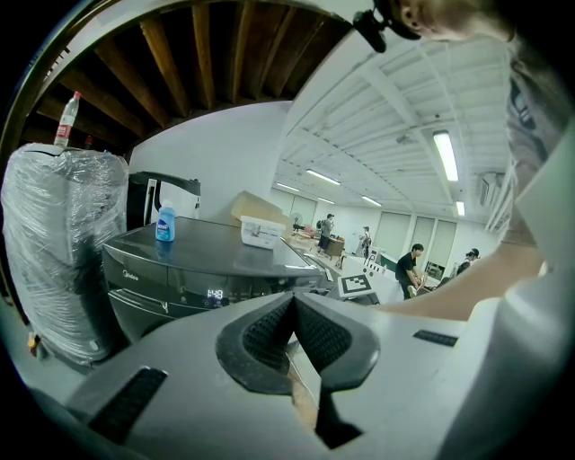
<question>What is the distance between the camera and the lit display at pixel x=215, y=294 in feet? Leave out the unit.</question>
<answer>0.8</answer>
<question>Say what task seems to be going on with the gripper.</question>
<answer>A person seems to be holding the gripper near a dark Midea appliance, but the exact task isn't clear.</answer>
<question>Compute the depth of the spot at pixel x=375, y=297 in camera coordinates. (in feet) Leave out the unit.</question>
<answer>0.7</answer>
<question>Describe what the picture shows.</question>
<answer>A fisheye view from a gripper shows a dark Midea appliance with a blue spray bottle and a white container on top, a plastic-wrapped stack to the left, and people working in a bright white room behind.</answer>
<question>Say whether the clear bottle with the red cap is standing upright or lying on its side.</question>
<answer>Standing upright</answer>
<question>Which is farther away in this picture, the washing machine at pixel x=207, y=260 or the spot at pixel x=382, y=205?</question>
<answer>spot at pixel x=382, y=205</answer>
